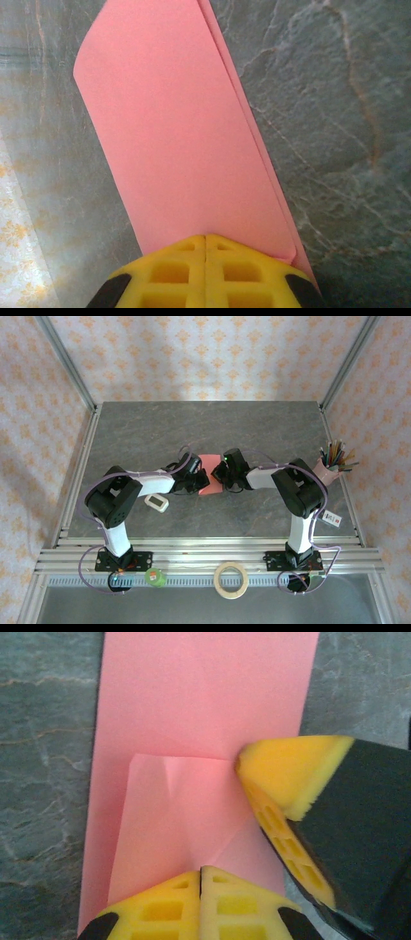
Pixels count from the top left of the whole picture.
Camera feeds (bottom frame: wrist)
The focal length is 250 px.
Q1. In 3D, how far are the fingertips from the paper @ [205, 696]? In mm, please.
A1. 67

